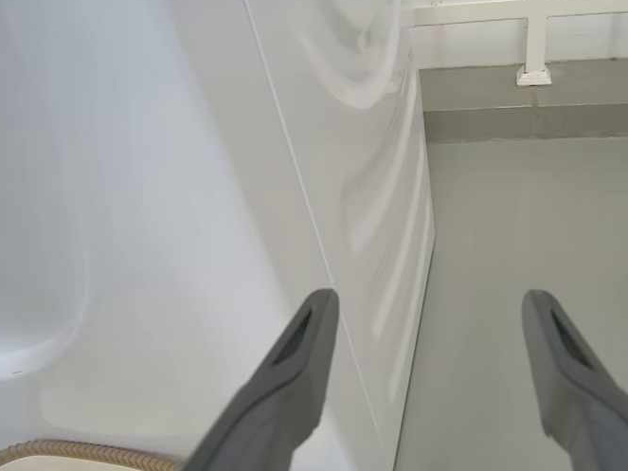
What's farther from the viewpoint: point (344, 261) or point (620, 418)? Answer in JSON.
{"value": "point (344, 261)"}
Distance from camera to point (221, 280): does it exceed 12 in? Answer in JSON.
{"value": false}
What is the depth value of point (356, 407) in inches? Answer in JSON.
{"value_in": 13.5}
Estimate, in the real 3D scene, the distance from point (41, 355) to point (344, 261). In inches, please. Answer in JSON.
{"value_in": 8.6}
